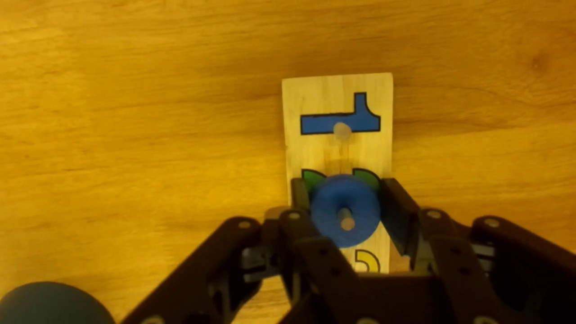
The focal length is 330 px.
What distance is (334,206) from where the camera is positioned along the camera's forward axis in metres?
0.153

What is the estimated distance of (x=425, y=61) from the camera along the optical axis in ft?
0.547

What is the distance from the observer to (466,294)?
78mm

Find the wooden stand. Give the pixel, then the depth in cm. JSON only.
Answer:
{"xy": [310, 151], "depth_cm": 15.9}

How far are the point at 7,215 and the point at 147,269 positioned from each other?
0.083 metres

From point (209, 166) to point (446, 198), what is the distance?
133 millimetres

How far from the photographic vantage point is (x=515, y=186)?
0.603 feet

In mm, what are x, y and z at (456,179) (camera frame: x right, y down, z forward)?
(92, 9, 183)

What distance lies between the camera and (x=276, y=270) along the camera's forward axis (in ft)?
0.393

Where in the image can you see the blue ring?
(326, 211)

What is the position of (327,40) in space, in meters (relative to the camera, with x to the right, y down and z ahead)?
(0.019, -0.061, 0.164)

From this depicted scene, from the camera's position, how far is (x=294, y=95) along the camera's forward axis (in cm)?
15.2

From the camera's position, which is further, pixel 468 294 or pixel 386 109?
pixel 386 109

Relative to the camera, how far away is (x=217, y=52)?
6.50 inches

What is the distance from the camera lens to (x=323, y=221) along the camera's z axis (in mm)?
154

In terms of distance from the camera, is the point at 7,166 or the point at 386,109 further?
the point at 7,166

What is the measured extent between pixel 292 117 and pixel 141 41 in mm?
85

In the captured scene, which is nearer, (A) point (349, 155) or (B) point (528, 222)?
(A) point (349, 155)

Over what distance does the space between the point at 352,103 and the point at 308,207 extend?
5.4cm
